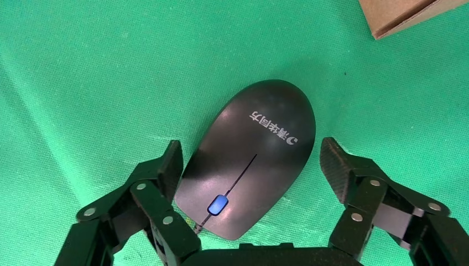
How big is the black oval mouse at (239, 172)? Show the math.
Actual size: about 10.1 cm
Endpoints: (203, 226), (297, 87)
Apparent size = sqrt((297 - 203)^2 + (226 - 87)^2) = 168 px
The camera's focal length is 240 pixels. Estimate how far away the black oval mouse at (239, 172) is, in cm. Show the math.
Distance from the camera = focal length * actual size / apparent size = 240 * 10.1 / 168 = 14.4 cm
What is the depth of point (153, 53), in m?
0.163
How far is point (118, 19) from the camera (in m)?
0.161
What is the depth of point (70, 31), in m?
0.161
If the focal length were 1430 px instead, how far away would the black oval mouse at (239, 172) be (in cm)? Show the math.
Distance from the camera = focal length * actual size / apparent size = 1430 * 10.1 / 168 = 86.0 cm
